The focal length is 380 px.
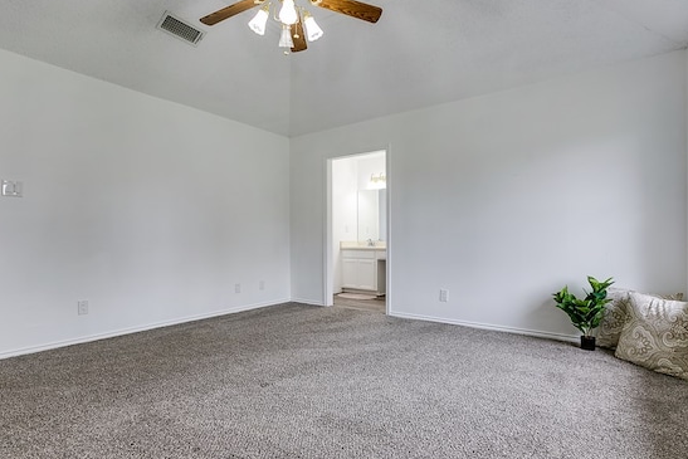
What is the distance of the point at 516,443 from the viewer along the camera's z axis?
1665mm

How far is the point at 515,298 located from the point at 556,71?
82.3 inches

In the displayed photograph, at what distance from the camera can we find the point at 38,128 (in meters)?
3.06

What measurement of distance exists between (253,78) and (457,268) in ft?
9.66

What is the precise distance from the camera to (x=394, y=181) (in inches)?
171

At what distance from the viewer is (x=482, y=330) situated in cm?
371

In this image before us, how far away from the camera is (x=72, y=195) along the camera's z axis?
3243mm

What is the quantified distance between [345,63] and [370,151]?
112cm

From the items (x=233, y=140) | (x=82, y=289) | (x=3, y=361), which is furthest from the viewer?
(x=233, y=140)

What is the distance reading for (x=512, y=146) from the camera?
144 inches

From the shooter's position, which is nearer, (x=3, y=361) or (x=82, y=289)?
(x=3, y=361)

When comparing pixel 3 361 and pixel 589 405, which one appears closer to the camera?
pixel 589 405

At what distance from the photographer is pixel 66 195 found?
10.5 ft

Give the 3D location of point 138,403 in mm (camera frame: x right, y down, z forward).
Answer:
(-1145, 971, 2056)

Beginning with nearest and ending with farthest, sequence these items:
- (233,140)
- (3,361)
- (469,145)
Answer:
(3,361) < (469,145) < (233,140)

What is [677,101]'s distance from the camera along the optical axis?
298 centimetres

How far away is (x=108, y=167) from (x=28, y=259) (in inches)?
40.4

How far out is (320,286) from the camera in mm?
5051

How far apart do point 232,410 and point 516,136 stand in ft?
11.0

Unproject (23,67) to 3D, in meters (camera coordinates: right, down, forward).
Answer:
(-2.55, -1.29, 2.99)

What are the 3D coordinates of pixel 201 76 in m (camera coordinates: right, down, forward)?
(-1.42, -1.52, 3.76)

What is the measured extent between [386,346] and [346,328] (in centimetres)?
70

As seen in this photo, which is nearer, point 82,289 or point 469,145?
point 82,289
